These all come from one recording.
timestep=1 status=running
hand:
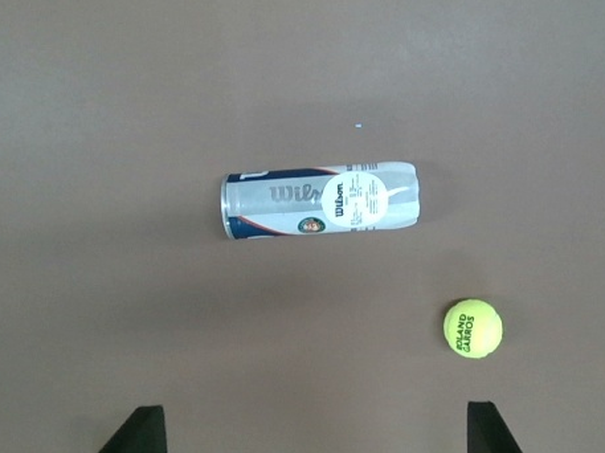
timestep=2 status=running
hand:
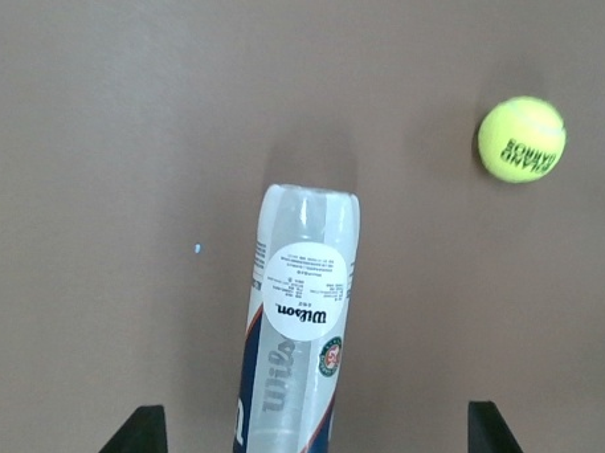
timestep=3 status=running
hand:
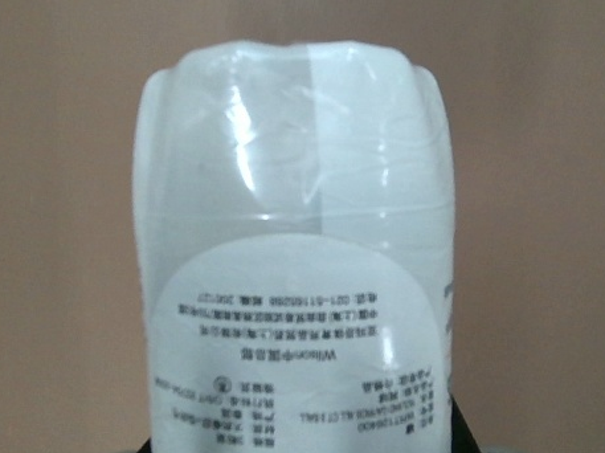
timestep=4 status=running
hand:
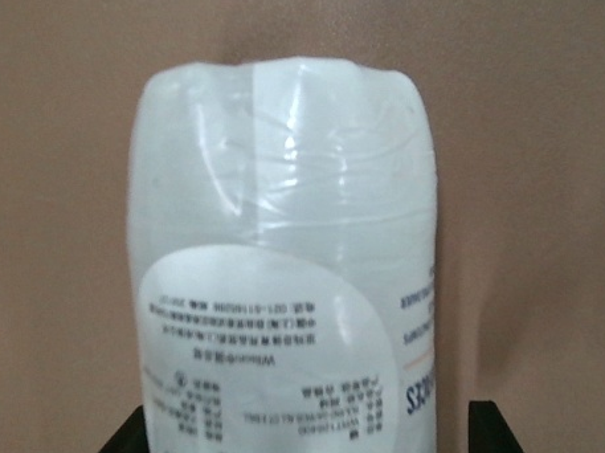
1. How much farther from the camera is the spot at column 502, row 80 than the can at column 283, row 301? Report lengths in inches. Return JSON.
{"estimate_in": 2.0}
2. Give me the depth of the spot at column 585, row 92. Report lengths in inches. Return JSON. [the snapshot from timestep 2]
{"estimate_in": 17.7}
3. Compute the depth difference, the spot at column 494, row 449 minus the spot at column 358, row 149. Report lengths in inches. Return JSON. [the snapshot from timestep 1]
{"estimate_in": -19.0}
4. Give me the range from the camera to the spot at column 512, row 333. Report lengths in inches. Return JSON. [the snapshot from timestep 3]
{"estimate_in": 10.9}
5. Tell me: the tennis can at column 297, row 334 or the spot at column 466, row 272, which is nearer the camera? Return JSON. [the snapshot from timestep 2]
{"estimate": "tennis can at column 297, row 334"}
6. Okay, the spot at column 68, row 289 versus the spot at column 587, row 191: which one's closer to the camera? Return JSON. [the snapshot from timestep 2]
{"estimate": "spot at column 68, row 289"}
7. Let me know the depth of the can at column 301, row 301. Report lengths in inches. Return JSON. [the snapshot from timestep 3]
{"estimate_in": 3.8}
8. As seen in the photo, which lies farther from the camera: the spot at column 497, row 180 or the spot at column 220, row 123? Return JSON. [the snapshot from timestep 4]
{"estimate": "spot at column 497, row 180"}
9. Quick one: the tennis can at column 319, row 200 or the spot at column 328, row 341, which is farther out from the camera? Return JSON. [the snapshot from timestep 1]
{"estimate": "spot at column 328, row 341"}
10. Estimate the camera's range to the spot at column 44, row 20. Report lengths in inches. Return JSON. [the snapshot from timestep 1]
{"estimate_in": 23.8}
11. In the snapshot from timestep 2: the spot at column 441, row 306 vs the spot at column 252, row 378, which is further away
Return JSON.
{"estimate": "spot at column 441, row 306"}
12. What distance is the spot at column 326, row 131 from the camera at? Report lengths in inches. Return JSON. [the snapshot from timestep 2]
{"estimate_in": 16.3}
